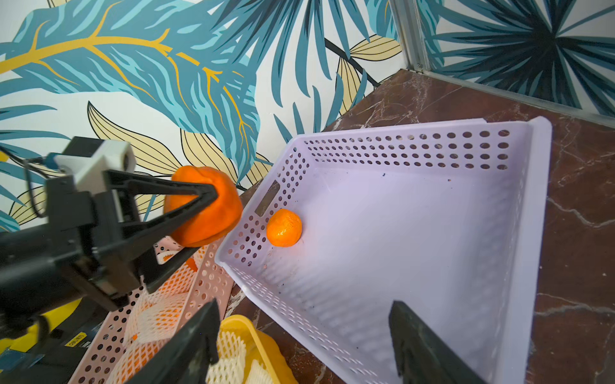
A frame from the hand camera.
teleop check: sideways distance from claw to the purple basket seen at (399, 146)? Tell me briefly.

About 0.133 m right, I think.

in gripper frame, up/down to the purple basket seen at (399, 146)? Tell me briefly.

Just 0.004 m up.

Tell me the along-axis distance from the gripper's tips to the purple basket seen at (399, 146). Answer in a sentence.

I'd say 0.232 m.

